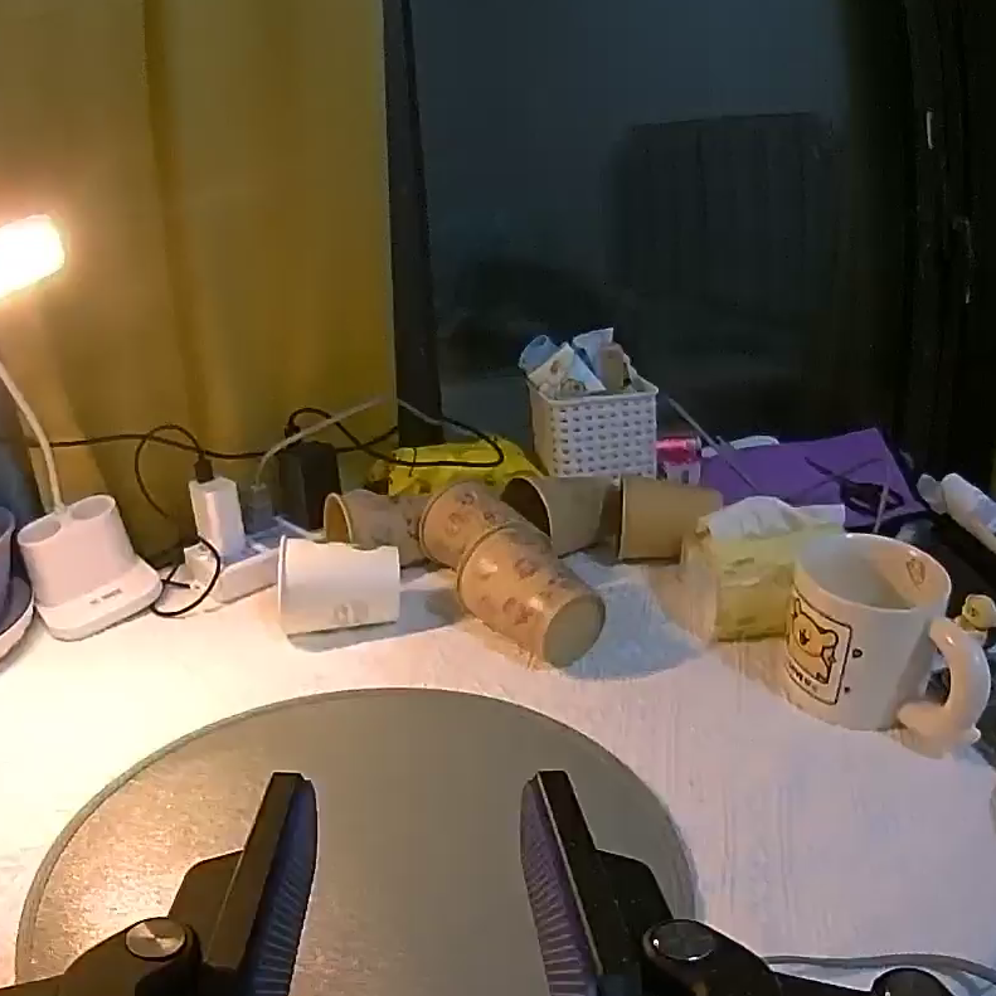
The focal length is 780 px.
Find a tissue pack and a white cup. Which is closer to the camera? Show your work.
Tissue pack: pixel (754, 573), depth ≈ 47.1 cm
White cup: pixel (338, 586), depth ≈ 52.4 cm
Comparison: 47.1 < 52.4
Answer: tissue pack
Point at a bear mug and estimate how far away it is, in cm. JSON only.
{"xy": [868, 636], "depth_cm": 36.6}
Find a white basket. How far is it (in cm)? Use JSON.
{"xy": [593, 428], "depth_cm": 63.8}
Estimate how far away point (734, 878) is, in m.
0.32
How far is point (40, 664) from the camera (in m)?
0.54
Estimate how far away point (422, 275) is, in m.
0.69
